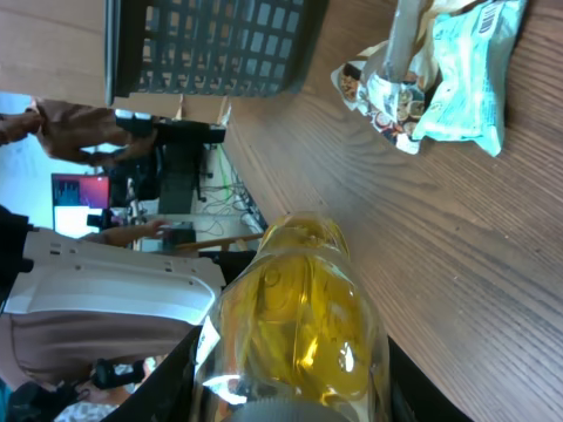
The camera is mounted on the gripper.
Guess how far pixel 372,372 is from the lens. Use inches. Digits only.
3.2

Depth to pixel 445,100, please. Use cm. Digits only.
32.5

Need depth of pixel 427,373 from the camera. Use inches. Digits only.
14.4

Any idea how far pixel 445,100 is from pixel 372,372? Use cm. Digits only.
30.3

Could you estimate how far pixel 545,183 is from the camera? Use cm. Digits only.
26.9

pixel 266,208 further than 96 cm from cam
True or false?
False

